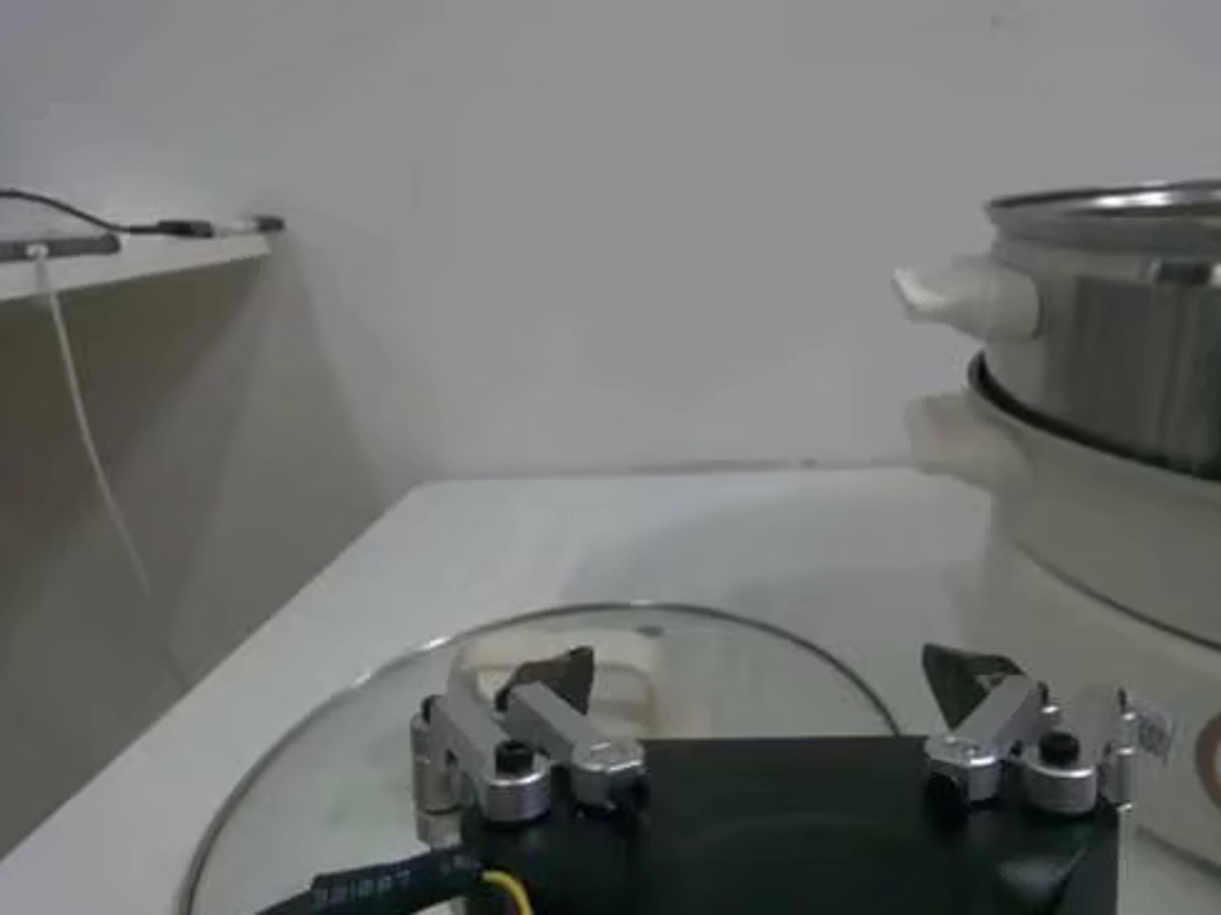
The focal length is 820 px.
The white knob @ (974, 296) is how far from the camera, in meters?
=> 0.298 m
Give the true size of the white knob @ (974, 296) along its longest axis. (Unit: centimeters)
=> 4.7 cm
